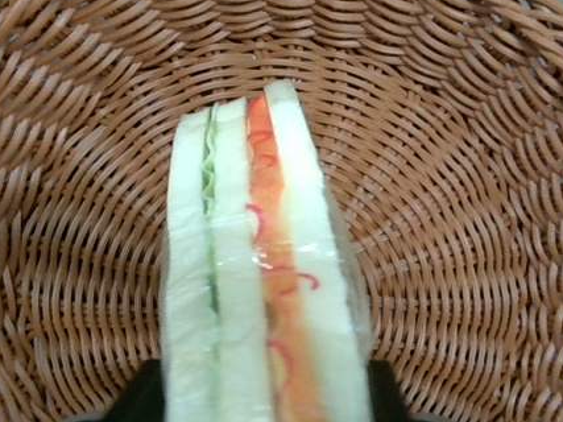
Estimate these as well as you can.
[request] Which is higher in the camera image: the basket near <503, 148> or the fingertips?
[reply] the basket near <503, 148>
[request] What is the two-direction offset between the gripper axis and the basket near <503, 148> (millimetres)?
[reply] right: 94, then up: 73
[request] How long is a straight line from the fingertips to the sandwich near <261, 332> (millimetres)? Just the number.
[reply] 47
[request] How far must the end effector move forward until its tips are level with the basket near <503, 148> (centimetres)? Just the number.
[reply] 6.2
